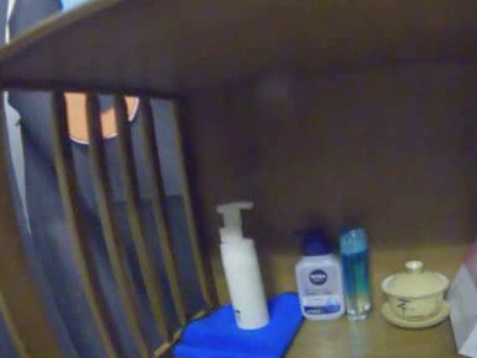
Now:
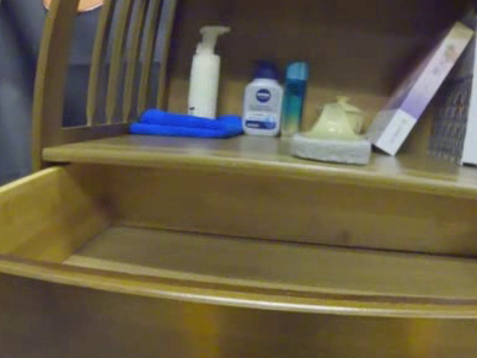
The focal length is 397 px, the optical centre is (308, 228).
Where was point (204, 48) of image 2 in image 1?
[230, 234]
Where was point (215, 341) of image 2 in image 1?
out of view
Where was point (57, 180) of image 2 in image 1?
out of view
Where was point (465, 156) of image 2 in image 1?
out of view
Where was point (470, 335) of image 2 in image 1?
out of view
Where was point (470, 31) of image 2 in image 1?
out of view
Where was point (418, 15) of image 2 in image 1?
out of view
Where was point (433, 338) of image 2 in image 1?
out of view
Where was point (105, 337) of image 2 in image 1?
out of view
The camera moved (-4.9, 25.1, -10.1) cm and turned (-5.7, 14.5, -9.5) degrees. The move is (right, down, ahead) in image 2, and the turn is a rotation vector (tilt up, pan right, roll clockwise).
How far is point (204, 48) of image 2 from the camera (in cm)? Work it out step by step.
In image 1: (230, 234)
Lens distortion: too large to triangulate
Depth by eye ~ 54.1 cm
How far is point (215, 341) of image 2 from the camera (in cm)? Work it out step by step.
In image 1: out of view, so can't triangulate
Depth by eye ~ 12.4 cm
